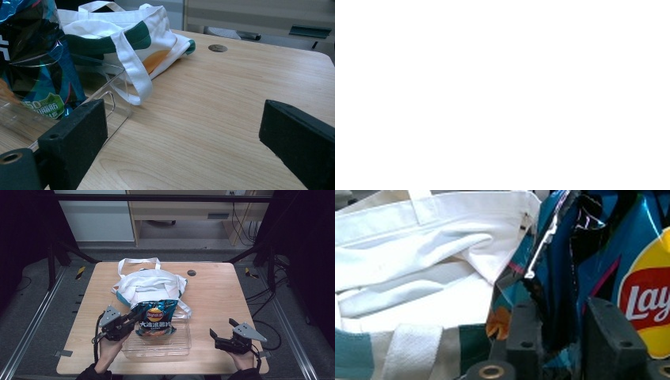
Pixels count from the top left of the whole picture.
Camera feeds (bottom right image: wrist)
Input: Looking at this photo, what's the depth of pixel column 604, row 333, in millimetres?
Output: 81
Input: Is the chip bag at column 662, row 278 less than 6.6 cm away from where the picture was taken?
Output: No.
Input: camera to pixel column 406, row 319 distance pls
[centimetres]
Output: 32.2
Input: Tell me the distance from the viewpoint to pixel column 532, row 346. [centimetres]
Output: 7.7
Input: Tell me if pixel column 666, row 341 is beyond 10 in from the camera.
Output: No.
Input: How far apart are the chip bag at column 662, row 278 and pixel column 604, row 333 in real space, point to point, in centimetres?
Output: 5.8
